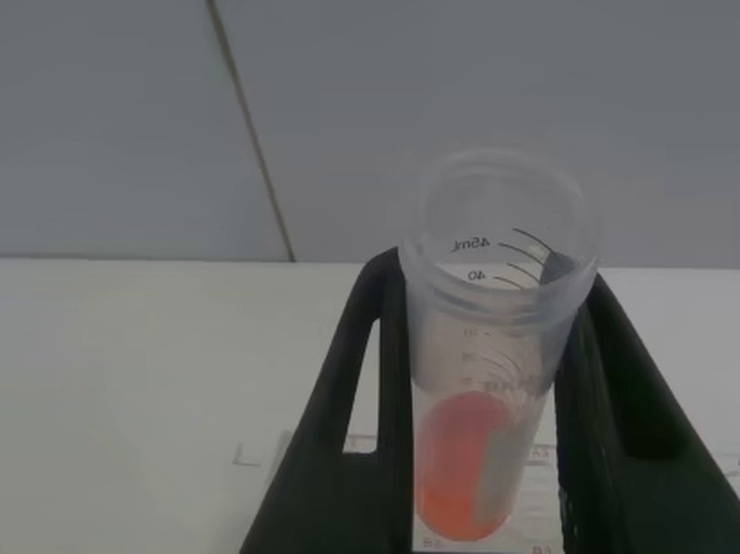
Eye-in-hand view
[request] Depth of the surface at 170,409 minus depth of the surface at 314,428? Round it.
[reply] 0.27m
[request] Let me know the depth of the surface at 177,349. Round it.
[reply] 0.39m
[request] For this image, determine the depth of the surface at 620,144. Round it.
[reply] 0.32m
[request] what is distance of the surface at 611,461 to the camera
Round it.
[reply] 0.07m
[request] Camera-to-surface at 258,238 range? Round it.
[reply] 0.42m
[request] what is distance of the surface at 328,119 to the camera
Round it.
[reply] 0.34m
